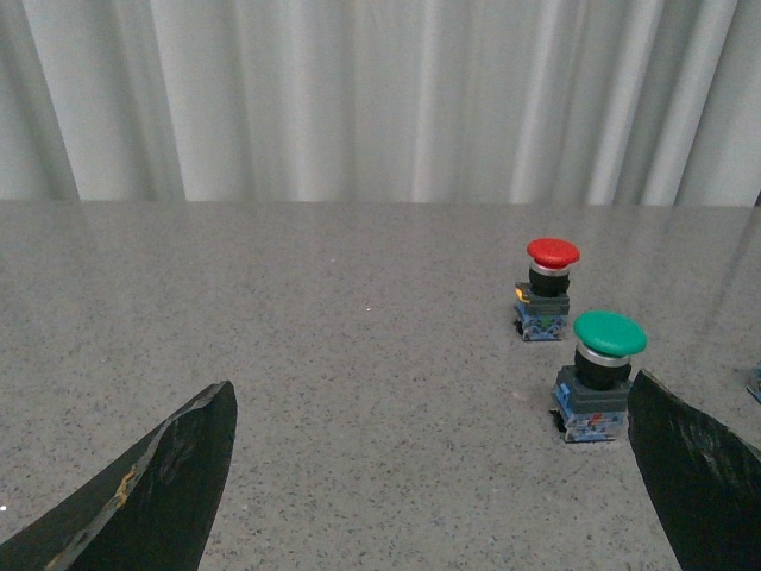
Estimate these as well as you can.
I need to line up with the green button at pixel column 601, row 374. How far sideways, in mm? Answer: right by 114
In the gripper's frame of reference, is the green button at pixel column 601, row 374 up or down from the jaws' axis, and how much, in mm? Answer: down by 105
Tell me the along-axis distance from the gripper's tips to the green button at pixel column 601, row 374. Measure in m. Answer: 0.127
